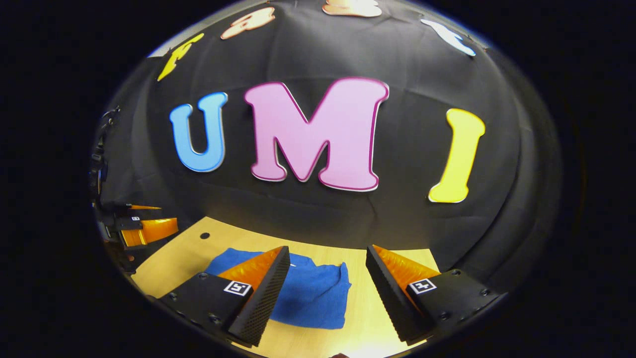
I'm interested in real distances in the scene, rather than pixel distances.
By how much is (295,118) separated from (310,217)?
34.6 cm

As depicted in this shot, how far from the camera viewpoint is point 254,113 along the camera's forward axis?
0.370m

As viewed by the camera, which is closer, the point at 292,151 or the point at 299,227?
the point at 292,151

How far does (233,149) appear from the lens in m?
0.442

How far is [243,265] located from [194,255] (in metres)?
0.617

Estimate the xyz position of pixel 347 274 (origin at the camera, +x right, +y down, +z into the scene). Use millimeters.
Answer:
(89, 329, 423)

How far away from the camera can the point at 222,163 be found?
1.562 ft

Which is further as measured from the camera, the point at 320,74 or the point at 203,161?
the point at 203,161

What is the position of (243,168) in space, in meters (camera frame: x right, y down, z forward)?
(-0.245, -0.054, 0.470)

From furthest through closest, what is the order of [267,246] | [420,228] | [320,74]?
[267,246], [420,228], [320,74]

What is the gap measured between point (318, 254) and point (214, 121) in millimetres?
645

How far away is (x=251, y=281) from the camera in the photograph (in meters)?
0.077

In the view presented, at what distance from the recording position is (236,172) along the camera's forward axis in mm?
483

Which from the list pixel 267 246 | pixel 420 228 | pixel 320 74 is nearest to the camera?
pixel 320 74

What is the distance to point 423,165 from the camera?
351 millimetres

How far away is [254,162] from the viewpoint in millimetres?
449

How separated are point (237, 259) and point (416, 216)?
2.100ft

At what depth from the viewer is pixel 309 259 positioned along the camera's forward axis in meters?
0.487

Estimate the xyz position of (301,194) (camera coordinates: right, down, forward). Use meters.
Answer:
(-0.051, 0.038, 0.467)

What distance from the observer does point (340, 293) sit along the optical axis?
1.108 ft

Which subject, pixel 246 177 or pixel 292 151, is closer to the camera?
pixel 292 151

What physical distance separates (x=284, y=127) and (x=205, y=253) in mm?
618

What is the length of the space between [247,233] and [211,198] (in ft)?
0.792
